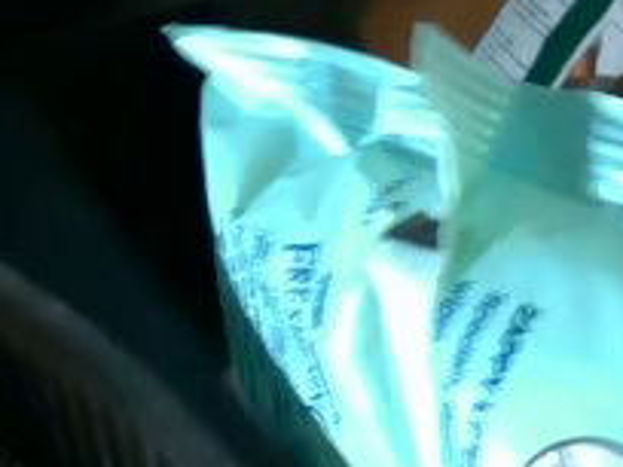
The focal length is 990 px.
- Pick the farther one: the spot at column 132, row 35 or the spot at column 600, row 288. Reply in plain English.
- The spot at column 132, row 35, it's more distant.
- Pick the farther one: the spot at column 325, row 184 or the spot at column 499, row 416. Reply in plain English.
- The spot at column 325, row 184, it's more distant.
- Pick the farther one: the spot at column 422, row 325 or the spot at column 93, row 279. Reply in plain English.
- The spot at column 93, row 279, it's more distant.
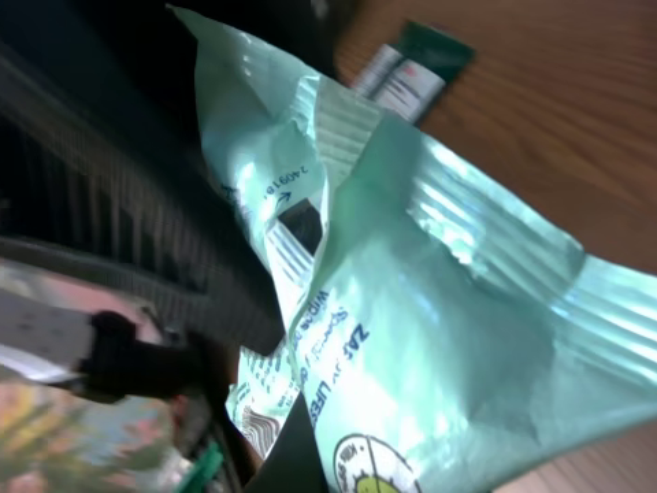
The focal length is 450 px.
- Pick the farther one: the spot at column 483, row 29 or the spot at column 593, row 47. Reply in plain English.
- The spot at column 483, row 29, it's more distant.
- Pick the farther one: the spot at column 37, row 93 or the spot at column 490, row 130. Reply in plain English.
- The spot at column 490, row 130, it's more distant.
- Pick the farther one: the spot at column 605, row 158 or the spot at column 449, row 97. Reply in plain English.
- The spot at column 449, row 97, it's more distant.
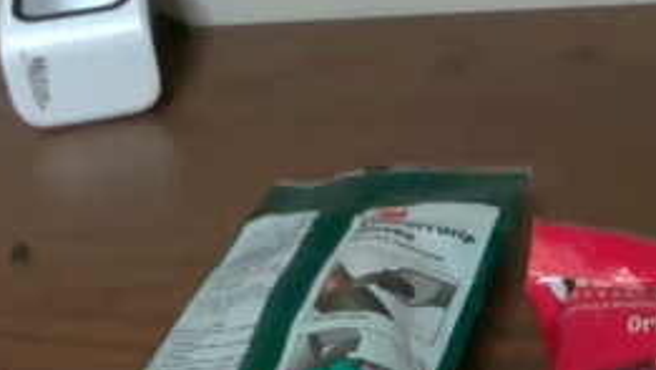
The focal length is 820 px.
- Pick the farther one: the spot at column 486, row 320 or the spot at column 647, row 164. Reply in plain English.
- The spot at column 647, row 164, it's more distant.
- Pick the farther one: the spot at column 287, row 99 or the spot at column 373, row 6. Reply in plain English.
- The spot at column 373, row 6, it's more distant.
- Pick the farther one: the spot at column 129, row 222 or the spot at column 458, row 275. Reply in plain English.
- The spot at column 129, row 222, it's more distant.
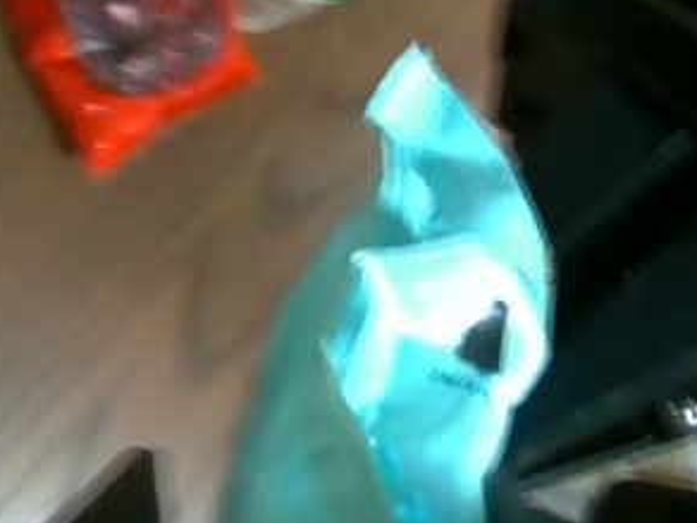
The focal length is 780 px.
- Pick the farther one: the spot at column 149, row 242 or the spot at column 571, row 349. Reply in plain English.
- The spot at column 149, row 242, it's more distant.
- Pick the farther one: the spot at column 170, row 481 or the spot at column 325, row 17. Reply in plain English.
- The spot at column 325, row 17, it's more distant.
